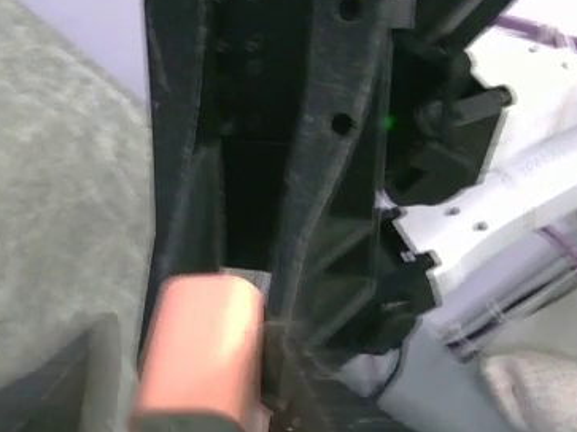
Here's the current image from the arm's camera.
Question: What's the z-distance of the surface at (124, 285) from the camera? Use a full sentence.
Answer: The range from the camera to the surface at (124, 285) is 45.5 cm.

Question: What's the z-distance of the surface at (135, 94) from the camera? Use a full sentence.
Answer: The range from the camera to the surface at (135, 94) is 70.3 cm.

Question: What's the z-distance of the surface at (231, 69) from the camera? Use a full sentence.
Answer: The range from the camera to the surface at (231, 69) is 18.8 cm.

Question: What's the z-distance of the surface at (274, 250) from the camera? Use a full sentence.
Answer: The range from the camera to the surface at (274, 250) is 17.3 cm.

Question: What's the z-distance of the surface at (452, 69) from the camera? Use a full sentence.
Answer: The range from the camera to the surface at (452, 69) is 29.1 cm.

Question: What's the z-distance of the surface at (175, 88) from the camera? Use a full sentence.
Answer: The range from the camera to the surface at (175, 88) is 18.5 cm.

